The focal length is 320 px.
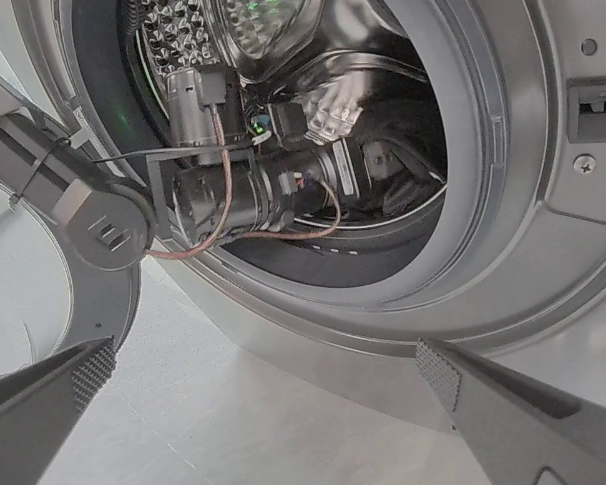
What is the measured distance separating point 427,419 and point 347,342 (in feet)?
0.668

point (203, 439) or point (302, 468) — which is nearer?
point (302, 468)

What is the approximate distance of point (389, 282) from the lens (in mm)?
209

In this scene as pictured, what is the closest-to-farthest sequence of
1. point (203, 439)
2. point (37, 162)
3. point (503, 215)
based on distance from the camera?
point (503, 215) → point (37, 162) → point (203, 439)

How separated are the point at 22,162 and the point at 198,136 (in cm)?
11.7

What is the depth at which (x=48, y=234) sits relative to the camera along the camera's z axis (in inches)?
11.31

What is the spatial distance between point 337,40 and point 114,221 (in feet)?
1.169

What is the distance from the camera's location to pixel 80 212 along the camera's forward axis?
165 millimetres

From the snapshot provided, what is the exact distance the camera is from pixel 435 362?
103 millimetres

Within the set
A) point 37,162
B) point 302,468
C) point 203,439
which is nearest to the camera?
point 37,162

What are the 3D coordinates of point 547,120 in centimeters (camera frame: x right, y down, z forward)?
(8.5, -3.7, 9.3)

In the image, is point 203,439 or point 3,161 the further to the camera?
point 203,439

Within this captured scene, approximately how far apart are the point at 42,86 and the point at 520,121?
39.4cm

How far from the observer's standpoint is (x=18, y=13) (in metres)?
0.169

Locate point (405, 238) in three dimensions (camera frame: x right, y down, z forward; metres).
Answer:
(0.076, -0.002, 0.240)

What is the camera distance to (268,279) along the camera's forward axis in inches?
12.17

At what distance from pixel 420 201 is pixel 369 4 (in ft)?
0.808

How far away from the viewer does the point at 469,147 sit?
11.3cm

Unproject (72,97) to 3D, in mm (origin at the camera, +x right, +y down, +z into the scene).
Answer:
(-225, -136, 245)

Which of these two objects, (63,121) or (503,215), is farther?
(63,121)

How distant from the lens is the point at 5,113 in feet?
0.454

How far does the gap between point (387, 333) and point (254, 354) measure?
0.416 meters

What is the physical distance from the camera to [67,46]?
17.4cm
